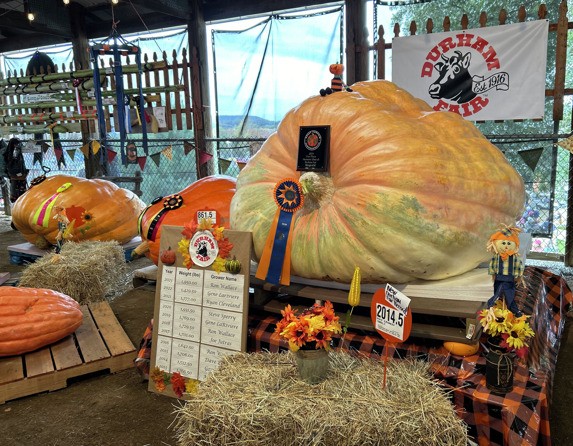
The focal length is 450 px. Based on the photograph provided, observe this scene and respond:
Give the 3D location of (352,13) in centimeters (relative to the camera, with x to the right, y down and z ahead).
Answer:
(74, -236, 506)

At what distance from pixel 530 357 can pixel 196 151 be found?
16.8ft

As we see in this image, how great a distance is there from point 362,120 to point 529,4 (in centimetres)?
363

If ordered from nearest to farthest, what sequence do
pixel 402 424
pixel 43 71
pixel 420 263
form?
1. pixel 402 424
2. pixel 420 263
3. pixel 43 71

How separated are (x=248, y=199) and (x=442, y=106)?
304 cm

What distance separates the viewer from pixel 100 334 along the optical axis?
2.91 meters

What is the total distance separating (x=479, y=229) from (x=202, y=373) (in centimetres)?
145

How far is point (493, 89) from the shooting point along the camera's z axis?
4305mm

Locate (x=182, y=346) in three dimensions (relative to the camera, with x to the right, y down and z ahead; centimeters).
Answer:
(-51, 60, 220)

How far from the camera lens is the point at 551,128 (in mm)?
4551

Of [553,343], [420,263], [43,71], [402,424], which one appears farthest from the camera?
[43,71]

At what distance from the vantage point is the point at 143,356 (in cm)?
240

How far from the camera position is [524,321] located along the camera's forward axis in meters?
1.59

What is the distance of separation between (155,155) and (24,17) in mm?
3470

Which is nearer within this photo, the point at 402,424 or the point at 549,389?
the point at 402,424

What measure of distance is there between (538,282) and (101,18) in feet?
25.6

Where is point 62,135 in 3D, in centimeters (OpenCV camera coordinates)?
(-434, -169, 867)

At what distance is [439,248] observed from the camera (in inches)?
78.1

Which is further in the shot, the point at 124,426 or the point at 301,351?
the point at 124,426

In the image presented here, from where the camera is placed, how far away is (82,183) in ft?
15.5

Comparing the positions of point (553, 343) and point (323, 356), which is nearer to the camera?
point (323, 356)

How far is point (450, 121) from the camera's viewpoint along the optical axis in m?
2.18

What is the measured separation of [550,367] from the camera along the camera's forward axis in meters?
2.06
